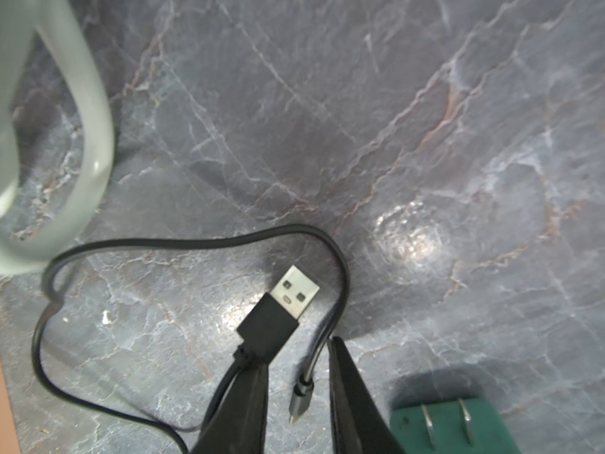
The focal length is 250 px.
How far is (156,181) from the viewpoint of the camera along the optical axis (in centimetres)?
8.3

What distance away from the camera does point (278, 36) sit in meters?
0.067

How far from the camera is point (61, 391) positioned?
128 mm

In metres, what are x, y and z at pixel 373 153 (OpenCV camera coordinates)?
(0.021, -0.021, 0.076)

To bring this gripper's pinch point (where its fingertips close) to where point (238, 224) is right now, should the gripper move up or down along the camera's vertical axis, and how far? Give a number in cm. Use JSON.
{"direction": "up", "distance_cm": 4.9}

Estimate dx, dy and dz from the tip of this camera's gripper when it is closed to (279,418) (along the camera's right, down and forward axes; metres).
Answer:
(-0.009, 0.037, 0.026)

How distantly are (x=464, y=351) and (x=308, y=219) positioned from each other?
0.077 metres

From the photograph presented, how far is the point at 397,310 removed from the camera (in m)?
0.096

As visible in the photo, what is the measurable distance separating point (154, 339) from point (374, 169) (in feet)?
0.368

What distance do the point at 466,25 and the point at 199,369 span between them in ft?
0.486

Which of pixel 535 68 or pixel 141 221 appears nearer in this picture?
pixel 535 68

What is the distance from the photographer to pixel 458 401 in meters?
0.106

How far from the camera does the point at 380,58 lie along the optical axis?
6.7 cm

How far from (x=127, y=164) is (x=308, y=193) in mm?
60

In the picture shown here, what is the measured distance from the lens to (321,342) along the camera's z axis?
4.00 inches

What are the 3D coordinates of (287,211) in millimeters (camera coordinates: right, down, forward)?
(-5, -5, 85)

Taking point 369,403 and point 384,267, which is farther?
point 384,267

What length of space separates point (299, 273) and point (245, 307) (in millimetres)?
27

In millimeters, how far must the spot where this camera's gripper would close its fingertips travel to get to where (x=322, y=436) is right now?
55

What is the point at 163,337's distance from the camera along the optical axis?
11.0 cm

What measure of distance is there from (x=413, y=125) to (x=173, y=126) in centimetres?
7.2

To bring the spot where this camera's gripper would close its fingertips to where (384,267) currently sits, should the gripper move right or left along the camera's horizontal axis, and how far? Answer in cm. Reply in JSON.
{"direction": "right", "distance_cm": 3.0}

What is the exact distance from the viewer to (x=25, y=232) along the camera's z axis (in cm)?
9.5

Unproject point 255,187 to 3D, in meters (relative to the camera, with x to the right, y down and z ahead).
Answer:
(-0.016, -0.012, 0.082)
